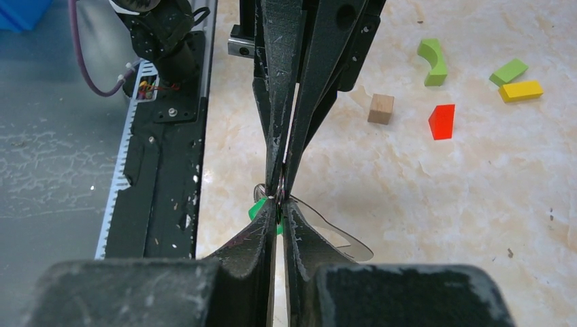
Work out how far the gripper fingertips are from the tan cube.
About 31.7 cm

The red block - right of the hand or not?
Yep

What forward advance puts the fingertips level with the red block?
About 23.0 cm

